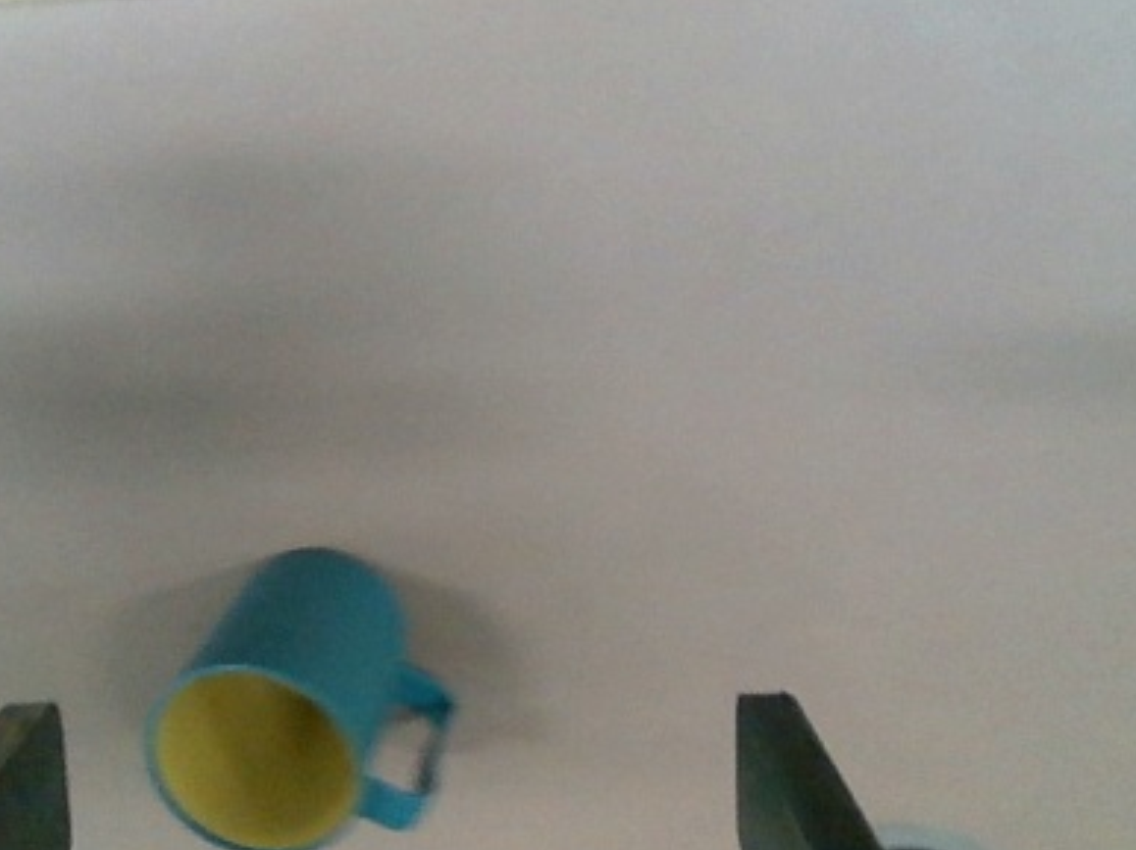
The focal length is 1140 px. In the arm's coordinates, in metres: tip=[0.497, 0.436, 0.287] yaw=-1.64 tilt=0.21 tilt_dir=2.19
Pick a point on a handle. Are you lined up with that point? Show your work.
Handle: pixel (395, 807)
Going straight down, the gripper lands at: (571, 269)
Error right in the picture: about -0.057 m
Error up in the picture: about -0.188 m
Picture right, in the arm's axes = (cos(yaw), sin(yaw)) = (cos(-1.64), sin(-1.64)) = (-0.069, -0.998)
Picture up, in the arm's axes = (-sin(yaw), cos(yaw)) = (0.998, -0.069)
Move = error right * picture right + error up * picture up = -0.057 * (-0.069, -0.998) + (-0.188) * (0.998, -0.069) = (-0.184, 0.070) m
Goal = tip + move = (0.497, 0.436) + (-0.184, 0.070) = (0.313, 0.506) m
Length of the move = sqrt((-0.184)^2 + 0.070^2) = 0.197 m
Lined up (within 0.02 m)? 0.197 >= 0.02, so no
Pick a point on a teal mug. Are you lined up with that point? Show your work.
Teal mug: pixel (272, 722)
Going straight down, the gripper lands at: (571, 269)
Error right in the picture: about -0.111 m
Error up in the picture: about -0.169 m
Picture right, in the arm's axes = (cos(yaw), sin(yaw)) = (cos(-1.64), sin(-1.64)) = (-0.069, -0.998)
Picture up, in the arm's axes = (-sin(yaw), cos(yaw)) = (0.998, -0.069)
Move = error right * picture right + error up * picture up = -0.111 * (-0.069, -0.998) + (-0.169) * (0.998, -0.069) = (-0.161, 0.122) m
Goal = tip + move = (0.497, 0.436) + (-0.161, 0.122) = (0.336, 0.558) m
Length of the move = sqrt((-0.161)^2 + 0.122^2) = 0.202 m
Lined up (within 0.02 m)? 0.202 >= 0.02, so no
